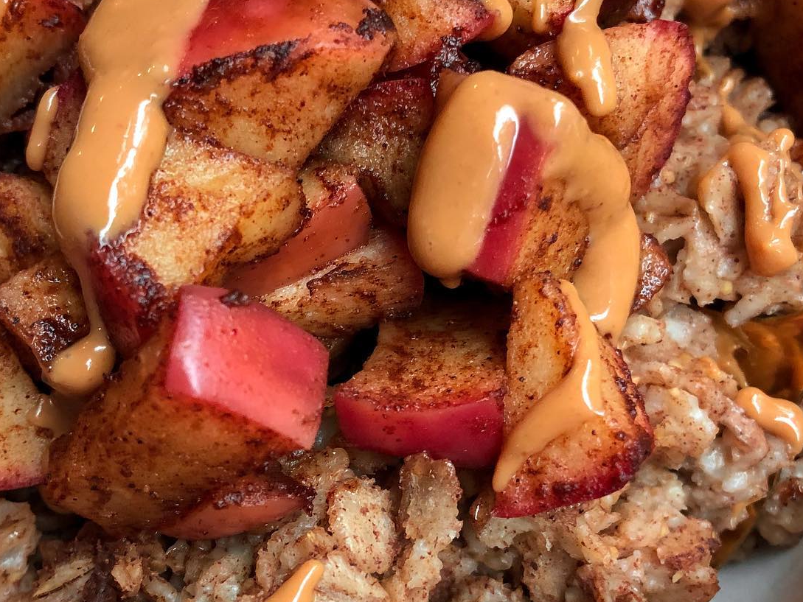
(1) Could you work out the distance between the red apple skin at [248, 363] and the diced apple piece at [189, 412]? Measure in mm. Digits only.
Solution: 8
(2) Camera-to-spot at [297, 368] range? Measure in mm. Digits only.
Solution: 166
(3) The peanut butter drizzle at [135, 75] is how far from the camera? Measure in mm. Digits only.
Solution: 166
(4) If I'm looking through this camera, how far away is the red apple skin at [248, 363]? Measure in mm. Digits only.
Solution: 160
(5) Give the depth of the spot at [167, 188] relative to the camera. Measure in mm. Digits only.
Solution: 164
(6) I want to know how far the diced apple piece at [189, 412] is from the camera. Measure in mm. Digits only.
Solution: 158
